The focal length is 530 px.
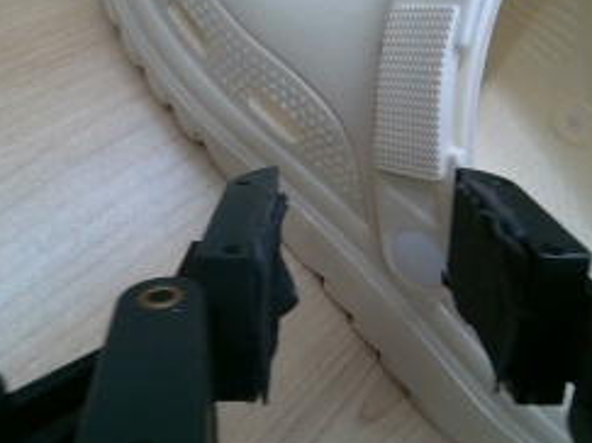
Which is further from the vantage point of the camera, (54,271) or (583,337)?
(54,271)

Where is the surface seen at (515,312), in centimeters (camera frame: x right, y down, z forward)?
(3.3, 1.4, 7.8)

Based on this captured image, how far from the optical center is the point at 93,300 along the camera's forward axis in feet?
0.509

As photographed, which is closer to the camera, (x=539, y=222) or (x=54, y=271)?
(x=539, y=222)

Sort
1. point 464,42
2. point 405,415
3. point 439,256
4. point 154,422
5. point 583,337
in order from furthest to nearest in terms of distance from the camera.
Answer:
1. point 405,415
2. point 439,256
3. point 464,42
4. point 583,337
5. point 154,422

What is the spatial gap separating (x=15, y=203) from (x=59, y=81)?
4.2 centimetres

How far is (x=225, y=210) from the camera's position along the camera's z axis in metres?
0.091

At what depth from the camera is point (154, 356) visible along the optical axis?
0.206 feet

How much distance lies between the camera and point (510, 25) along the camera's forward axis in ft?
0.538

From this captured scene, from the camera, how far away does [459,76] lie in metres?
0.102

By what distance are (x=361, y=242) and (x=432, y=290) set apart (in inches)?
0.94

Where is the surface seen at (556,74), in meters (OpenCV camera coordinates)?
(0.083, -0.047, 0.163)

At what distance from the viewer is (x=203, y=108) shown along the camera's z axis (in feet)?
0.525

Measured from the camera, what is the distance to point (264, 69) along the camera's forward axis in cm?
14.1

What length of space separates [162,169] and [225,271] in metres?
0.104

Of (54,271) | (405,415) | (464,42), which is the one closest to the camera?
(464,42)

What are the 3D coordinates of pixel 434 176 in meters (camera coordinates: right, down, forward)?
(0.026, -0.009, 0.099)

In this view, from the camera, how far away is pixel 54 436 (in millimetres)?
65

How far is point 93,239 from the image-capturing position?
159 millimetres

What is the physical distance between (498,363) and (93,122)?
0.139 metres

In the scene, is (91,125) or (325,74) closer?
(325,74)

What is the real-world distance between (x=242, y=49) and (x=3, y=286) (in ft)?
0.303
